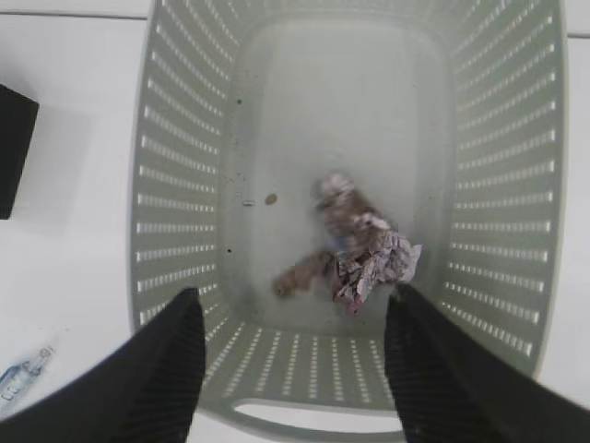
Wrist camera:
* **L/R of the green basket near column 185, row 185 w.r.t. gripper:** Left
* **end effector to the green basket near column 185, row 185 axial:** 102 mm
